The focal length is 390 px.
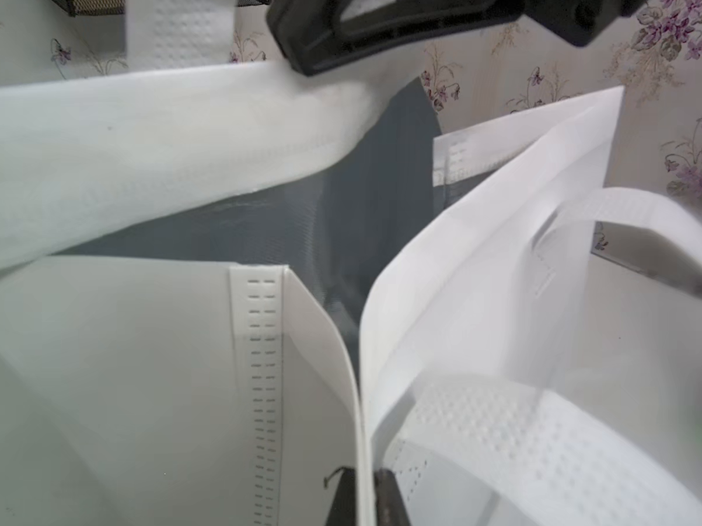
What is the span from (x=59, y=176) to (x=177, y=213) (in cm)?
3.3

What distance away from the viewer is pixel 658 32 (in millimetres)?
500

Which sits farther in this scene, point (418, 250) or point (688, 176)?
point (688, 176)

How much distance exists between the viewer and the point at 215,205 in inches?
5.24

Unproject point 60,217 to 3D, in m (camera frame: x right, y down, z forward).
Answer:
(-0.069, -0.010, 0.097)

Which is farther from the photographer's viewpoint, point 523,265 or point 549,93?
point 549,93

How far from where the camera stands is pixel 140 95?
98 millimetres

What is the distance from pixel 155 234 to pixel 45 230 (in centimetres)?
2.8

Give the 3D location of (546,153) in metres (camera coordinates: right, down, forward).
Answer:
(0.074, -0.039, 0.145)

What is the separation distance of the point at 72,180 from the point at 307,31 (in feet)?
0.224

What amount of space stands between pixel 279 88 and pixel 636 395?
1.489ft

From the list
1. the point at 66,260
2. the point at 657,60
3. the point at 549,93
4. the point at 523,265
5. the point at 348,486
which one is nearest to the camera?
the point at 348,486

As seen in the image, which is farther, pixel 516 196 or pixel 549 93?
pixel 549 93

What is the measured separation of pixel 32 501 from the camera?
298 millimetres

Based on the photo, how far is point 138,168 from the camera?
10.3 cm

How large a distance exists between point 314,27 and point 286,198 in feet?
0.192

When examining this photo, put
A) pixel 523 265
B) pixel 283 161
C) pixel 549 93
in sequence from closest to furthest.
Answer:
pixel 283 161 < pixel 523 265 < pixel 549 93

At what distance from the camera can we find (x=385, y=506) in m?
0.077

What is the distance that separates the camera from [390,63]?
0.134 m

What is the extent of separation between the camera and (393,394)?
0.109 metres

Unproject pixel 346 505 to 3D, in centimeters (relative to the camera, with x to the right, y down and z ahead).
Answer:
(-0.1, 4.6, 7.9)

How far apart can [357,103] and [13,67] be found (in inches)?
19.99

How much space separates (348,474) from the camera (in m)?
0.088
